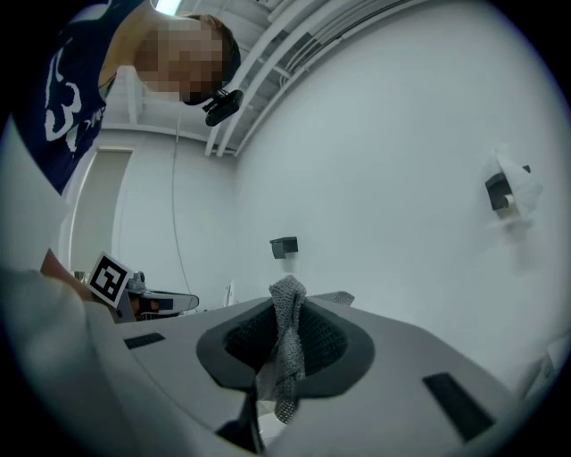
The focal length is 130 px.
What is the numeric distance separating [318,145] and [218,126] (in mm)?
1432

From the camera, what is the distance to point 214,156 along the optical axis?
197.5 cm

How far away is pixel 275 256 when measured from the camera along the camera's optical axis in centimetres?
100.4

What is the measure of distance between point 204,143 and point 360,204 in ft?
8.606

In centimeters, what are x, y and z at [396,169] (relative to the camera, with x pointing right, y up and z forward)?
(48.3, 27.8, 49.0)

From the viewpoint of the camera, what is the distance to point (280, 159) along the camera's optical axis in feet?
3.803

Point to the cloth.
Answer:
(287, 349)

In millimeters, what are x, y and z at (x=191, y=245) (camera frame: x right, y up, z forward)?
(-1279, -191, 1531)

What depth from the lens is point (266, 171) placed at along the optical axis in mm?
1347

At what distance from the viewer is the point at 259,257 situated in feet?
4.595

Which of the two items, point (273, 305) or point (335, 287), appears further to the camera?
point (335, 287)

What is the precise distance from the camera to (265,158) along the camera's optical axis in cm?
137.3

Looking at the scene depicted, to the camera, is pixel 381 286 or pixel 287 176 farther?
pixel 287 176

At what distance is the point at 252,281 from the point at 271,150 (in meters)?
1.480

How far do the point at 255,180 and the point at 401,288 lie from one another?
162.1 centimetres

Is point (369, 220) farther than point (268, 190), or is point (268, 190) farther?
point (268, 190)

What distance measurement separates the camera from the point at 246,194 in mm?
1712

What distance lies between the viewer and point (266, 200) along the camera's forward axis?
1.315 meters
